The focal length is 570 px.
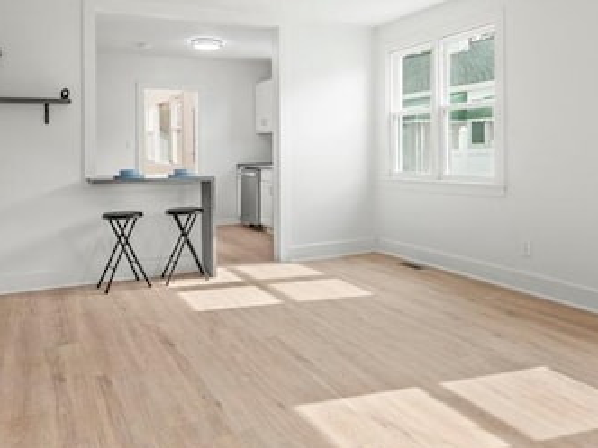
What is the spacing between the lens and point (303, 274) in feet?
17.8

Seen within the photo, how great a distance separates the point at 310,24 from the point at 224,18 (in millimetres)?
1018

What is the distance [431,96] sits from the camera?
5.66 m

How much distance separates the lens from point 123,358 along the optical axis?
3.34m

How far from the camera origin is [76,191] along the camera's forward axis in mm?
5018

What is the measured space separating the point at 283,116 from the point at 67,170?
218cm

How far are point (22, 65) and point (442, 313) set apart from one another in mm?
3955

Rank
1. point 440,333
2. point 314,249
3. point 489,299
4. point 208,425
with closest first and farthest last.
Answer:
point 208,425 → point 440,333 → point 489,299 → point 314,249

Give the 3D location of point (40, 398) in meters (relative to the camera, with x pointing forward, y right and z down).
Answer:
(2.83, -1.24, 0.83)

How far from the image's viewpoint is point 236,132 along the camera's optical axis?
8.82m

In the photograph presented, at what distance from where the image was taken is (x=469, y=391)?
2.87m

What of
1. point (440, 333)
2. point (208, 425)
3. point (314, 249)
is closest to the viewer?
point (208, 425)

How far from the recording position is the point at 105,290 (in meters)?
4.88

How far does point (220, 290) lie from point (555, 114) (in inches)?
120

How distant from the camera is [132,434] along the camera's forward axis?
2478mm

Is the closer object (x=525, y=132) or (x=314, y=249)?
(x=525, y=132)

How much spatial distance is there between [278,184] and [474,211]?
6.57 ft

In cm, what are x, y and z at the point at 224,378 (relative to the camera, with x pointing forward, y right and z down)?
(305, -39, 79)

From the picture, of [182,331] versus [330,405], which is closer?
[330,405]

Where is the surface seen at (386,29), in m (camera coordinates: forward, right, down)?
(6.11, 0.97, -2.17)

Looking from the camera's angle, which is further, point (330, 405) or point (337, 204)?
point (337, 204)

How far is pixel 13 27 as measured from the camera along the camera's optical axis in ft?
15.3

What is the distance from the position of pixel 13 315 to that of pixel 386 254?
371 cm
